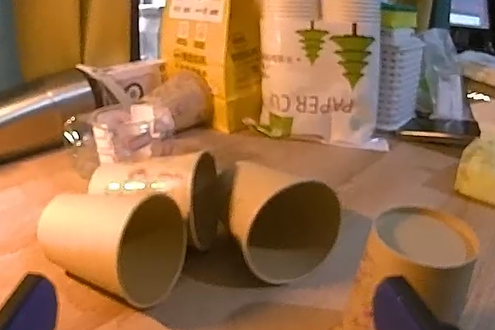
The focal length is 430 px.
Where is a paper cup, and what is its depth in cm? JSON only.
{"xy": [145, 232], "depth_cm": 28.8}
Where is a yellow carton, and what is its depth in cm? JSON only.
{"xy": [212, 20], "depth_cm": 50.1}
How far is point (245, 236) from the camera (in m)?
0.252
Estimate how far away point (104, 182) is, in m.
0.303
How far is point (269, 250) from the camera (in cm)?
30.1
